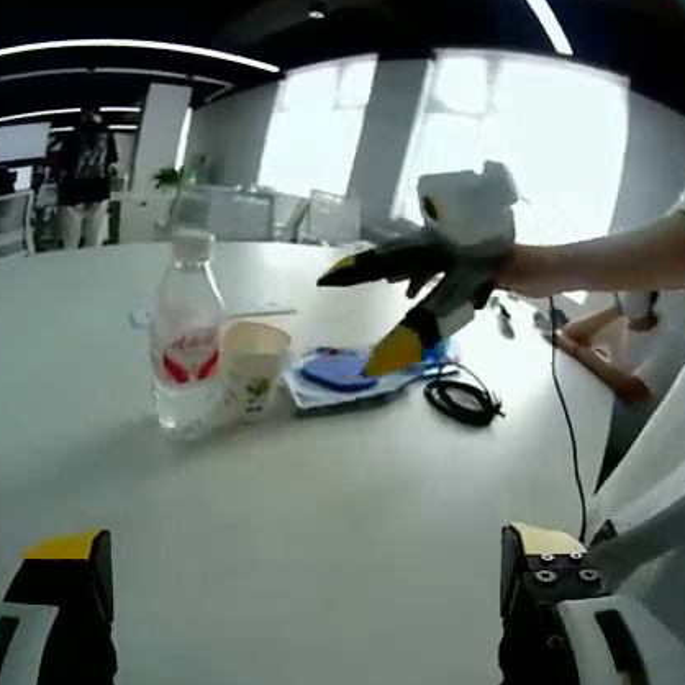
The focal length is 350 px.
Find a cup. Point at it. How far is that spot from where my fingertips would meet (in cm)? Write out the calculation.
Where the fingertips would meet: pixel (289, 519), depth ≈ 12.4 cm
Cup: pixel (248, 400), depth ≈ 32.8 cm
Ahead = object depth - fingertip depth = 32.8 - 12.4 = 20.4 cm
Right of the fingertips ≈ -4.3 cm
Down from the fingertips ≈ -3.6 cm
Straight-line distance = sqrt(ahead^2 + right^2 + down^2) = sqrt(20.4^2 + (-4.3)^2 + (-3.6)^2) = 21.2 cm
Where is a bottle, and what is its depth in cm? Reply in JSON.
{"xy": [189, 308], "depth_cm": 23.9}
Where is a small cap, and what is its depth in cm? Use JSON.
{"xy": [192, 244], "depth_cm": 22.2}
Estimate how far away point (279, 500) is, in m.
0.267
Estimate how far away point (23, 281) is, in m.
0.558
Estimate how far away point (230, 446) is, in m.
0.307
